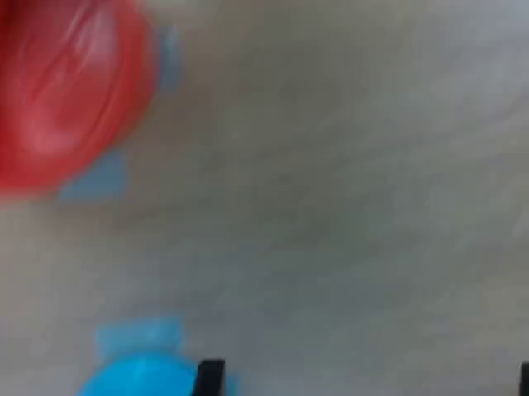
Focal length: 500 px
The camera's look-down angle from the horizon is 78 deg.
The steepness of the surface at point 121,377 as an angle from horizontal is 85 deg.
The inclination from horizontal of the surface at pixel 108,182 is 0 deg.
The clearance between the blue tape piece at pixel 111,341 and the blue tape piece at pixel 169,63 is 114 mm.
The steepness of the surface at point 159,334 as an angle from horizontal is 1 deg.
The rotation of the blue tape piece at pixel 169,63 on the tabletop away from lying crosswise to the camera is 86 deg.
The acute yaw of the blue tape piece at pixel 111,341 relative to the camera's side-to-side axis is 8 deg.
